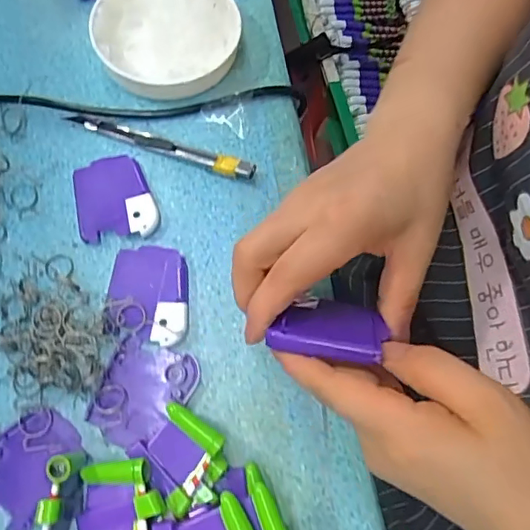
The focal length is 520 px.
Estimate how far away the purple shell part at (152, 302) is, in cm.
32.7
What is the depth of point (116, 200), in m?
0.345
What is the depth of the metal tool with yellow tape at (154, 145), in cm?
36.1
